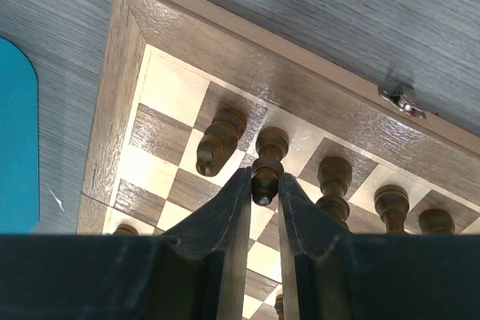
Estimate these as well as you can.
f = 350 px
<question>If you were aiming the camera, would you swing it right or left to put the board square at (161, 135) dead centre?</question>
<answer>Left</answer>
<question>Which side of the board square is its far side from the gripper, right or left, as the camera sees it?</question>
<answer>Left</answer>
